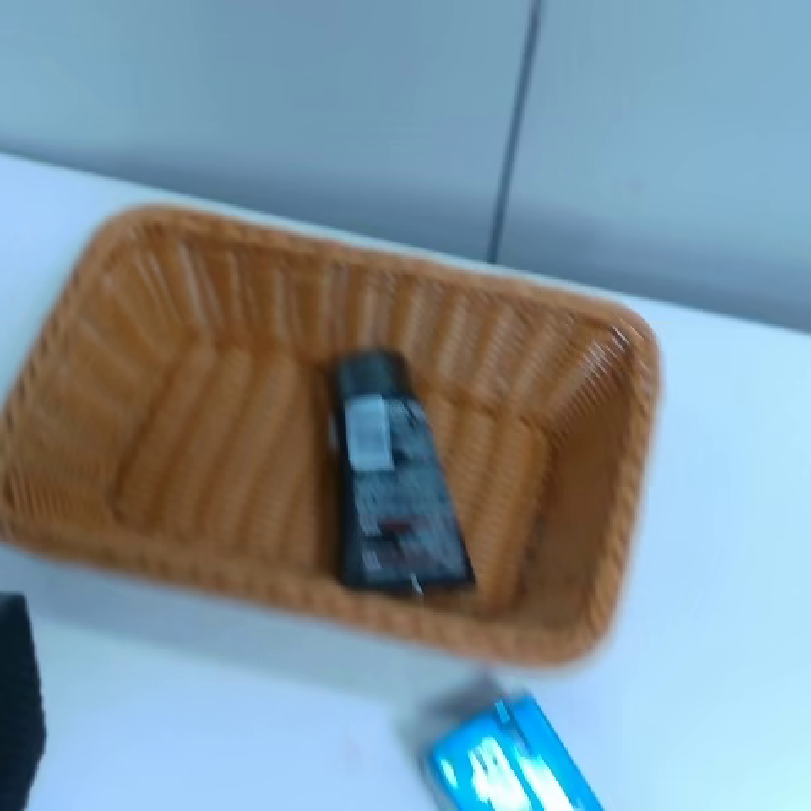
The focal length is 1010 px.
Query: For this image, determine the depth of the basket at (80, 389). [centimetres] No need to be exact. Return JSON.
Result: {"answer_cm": 51}
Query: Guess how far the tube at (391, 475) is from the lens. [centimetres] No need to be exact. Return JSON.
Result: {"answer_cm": 50}
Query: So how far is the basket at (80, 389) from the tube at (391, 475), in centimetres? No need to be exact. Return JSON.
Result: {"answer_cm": 16}
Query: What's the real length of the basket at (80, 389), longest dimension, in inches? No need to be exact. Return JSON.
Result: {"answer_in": 12}
